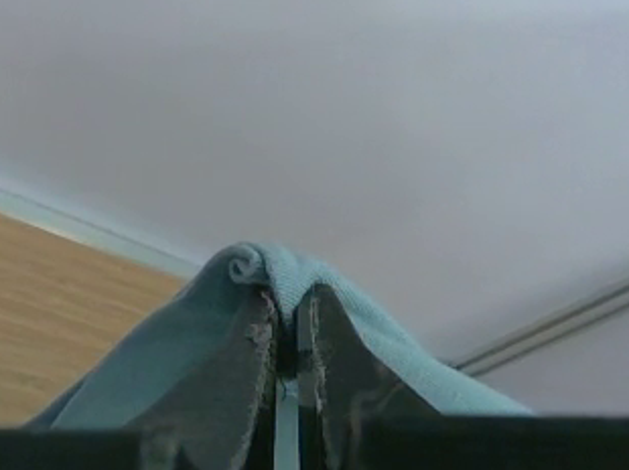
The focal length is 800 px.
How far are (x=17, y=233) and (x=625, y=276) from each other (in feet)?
2.435

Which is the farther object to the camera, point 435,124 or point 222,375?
point 435,124

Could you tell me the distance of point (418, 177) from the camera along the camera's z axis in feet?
2.759

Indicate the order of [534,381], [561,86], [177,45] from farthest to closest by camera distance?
[534,381]
[561,86]
[177,45]

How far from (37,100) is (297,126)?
24.1 cm

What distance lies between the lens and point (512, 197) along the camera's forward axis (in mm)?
881

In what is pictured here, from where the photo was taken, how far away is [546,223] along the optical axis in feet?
3.038

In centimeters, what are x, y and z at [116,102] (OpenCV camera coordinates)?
(-18.1, -12.2, 72.4)

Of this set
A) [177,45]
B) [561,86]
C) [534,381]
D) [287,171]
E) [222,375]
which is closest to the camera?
[222,375]

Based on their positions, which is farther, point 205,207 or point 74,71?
point 205,207

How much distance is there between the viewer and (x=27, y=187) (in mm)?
811

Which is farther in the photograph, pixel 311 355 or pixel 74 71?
pixel 74 71

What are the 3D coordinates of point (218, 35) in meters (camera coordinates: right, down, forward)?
(-0.082, -0.170, 0.670)

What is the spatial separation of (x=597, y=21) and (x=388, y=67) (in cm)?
18.5

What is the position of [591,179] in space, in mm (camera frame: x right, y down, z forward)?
(301, -61, 863)

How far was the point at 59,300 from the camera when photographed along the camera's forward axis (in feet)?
2.607

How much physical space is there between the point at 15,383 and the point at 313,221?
35.2cm

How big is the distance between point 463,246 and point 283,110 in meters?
0.320

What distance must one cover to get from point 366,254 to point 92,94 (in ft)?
1.261

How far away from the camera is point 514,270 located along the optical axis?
1.004 meters

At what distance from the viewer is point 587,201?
898 mm

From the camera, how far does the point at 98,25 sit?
65.2 cm

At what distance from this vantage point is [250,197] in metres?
0.851
